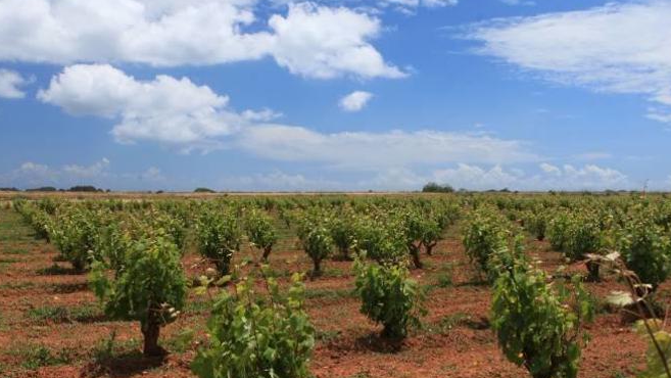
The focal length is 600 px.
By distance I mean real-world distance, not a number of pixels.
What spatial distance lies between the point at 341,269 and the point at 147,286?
10758 millimetres

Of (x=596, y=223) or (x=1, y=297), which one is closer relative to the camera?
(x=1, y=297)

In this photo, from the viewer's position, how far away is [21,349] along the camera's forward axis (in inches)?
385

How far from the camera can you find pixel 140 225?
43.0ft

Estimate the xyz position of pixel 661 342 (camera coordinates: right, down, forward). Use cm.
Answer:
(162, 76, 306)

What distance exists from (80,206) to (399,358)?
2120cm

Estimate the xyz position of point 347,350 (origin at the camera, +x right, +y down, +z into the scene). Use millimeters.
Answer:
(206, 2768, 10317)

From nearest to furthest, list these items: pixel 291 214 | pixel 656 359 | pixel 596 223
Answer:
pixel 656 359 < pixel 596 223 < pixel 291 214

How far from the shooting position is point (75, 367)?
9.19 m

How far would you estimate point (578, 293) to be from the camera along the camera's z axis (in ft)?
24.2

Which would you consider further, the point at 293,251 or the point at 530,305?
the point at 293,251

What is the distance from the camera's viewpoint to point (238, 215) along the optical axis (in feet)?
108

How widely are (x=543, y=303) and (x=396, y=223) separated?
1135cm

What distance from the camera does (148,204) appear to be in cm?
4494

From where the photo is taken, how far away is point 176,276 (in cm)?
983

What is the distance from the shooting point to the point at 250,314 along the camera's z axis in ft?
19.2

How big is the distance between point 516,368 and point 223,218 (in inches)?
513

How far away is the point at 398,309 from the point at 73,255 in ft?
40.5

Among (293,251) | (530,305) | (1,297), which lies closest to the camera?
(530,305)

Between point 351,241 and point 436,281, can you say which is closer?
point 436,281

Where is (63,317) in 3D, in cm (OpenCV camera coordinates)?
(-573, 271, 1252)

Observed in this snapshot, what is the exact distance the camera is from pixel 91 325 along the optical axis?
11.9 m

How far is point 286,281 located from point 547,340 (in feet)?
34.9
